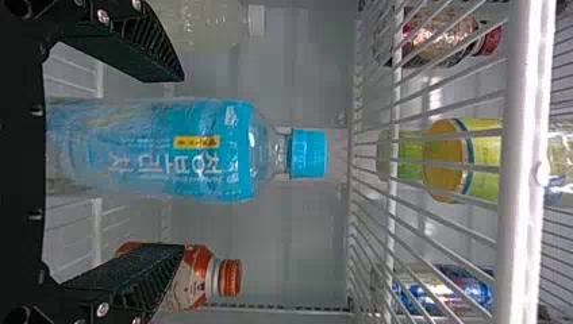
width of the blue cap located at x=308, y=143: 2.2 centimeters
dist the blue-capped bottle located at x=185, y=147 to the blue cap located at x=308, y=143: 7.0 centimeters
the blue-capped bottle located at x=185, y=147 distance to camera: 16.0 centimeters
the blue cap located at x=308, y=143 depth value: 17.8 centimeters
